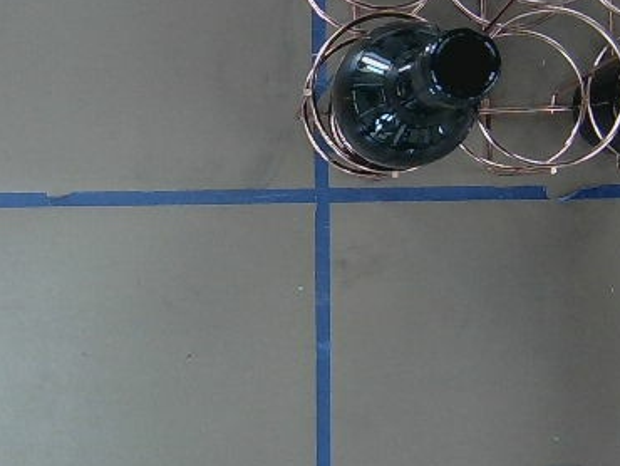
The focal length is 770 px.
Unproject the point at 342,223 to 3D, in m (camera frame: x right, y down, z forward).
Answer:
(0.022, -0.006, 0.537)

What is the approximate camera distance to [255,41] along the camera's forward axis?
1.729ft

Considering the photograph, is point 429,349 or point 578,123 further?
point 429,349

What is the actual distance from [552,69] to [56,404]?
0.412 meters

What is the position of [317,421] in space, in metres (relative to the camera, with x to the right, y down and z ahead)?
(0.005, 0.130, 0.542)

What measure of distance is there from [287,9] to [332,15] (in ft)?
0.103

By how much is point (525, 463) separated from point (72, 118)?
1.286 ft

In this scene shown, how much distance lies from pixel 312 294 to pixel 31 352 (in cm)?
19.9

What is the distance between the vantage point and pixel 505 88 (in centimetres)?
53.8

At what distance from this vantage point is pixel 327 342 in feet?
1.772

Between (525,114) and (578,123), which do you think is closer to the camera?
(578,123)

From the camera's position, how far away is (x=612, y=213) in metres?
0.548

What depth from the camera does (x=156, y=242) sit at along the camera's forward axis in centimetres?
52.9

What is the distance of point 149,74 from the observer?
0.523 metres

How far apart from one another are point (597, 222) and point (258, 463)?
28.6cm

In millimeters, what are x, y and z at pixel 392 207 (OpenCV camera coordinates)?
(57, -18, 539)

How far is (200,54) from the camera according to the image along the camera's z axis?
52.5 centimetres

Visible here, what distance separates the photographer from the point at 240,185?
0.531 metres

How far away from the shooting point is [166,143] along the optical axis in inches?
20.71

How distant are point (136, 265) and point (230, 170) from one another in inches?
3.64
